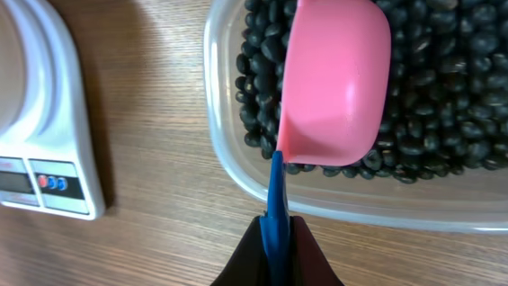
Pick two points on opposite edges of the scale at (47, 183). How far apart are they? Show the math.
True span ≈ 20.2 cm
Edges: (49, 4), (49, 212)
Span in the image = 212 - 4 = 208 px
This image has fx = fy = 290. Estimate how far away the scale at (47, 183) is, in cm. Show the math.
Depth = focal length * true span / span in the image = 290 * 20.2 / 208 = 28.2 cm
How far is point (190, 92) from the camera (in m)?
0.233
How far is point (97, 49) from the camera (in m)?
0.258
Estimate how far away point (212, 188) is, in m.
0.242
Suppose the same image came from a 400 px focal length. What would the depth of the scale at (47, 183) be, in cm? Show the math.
Depth = focal length * true span / span in the image = 400 * 20.2 / 208 = 38.8 cm
